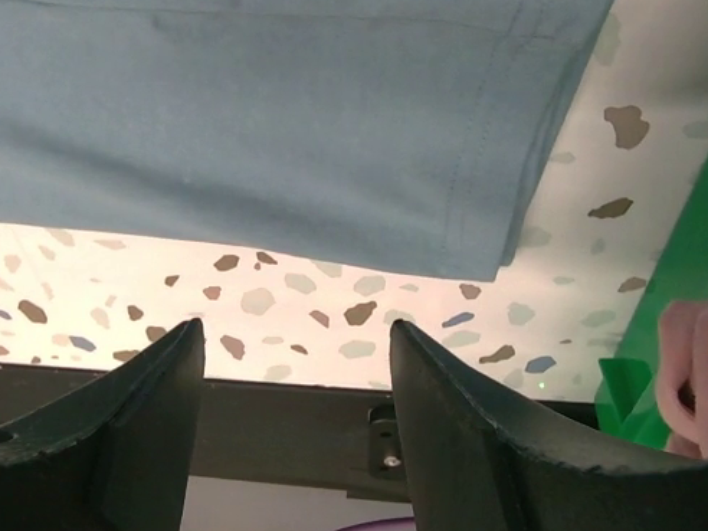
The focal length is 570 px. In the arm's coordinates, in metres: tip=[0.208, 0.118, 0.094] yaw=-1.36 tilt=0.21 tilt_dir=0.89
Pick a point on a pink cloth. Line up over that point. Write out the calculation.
Pink cloth: pixel (702, 374)
Spot straight below the gripper: (328, 157)
Offset right in the image ~ 0.099 m
Offset up in the image ~ 0.003 m
Image right, in the arm's axes = (cos(yaw), sin(yaw)) = (cos(-1.36), sin(-1.36)) = (0.209, -0.978)
Image up, in the arm's axes = (-sin(yaw), cos(yaw)) = (0.978, 0.209)
Move = offset right * image right + offset up * image up = 0.099 * (0.209, -0.978) + 0.003 * (0.978, 0.209) = (0.024, -0.096) m
Target = tip + move = (0.208, 0.118) + (0.024, -0.096) = (0.232, 0.022) m
Length of the move = sqrt(0.024**2 + (-0.096)**2) = 0.099 m
Lined up before moving (within 0.02 m)? 0.099 >= 0.02, so no
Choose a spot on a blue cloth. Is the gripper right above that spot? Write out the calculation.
Blue cloth: pixel (341, 85)
Spot straight below the gripper: (328, 157)
Offset right in the image ~ 0.004 m
Offset up in the image ~ 0.030 m
Image right, in the arm's axes = (cos(yaw), sin(yaw)) = (cos(-1.36), sin(-1.36)) = (0.209, -0.978)
Image up, in the arm's axes = (-sin(yaw), cos(yaw)) = (0.978, 0.209)
Move = offset right * image right + offset up * image up = 0.004 * (0.209, -0.978) + 0.030 * (0.978, 0.209) = (0.030, 0.002) m
Target = tip + move = (0.208, 0.118) + (0.030, 0.002) = (0.238, 0.120) m
Length of the move = sqrt(0.030**2 + 0.002**2) = 0.030 m
Lined up (within 0.02 m)? 0.030 >= 0.02, so no
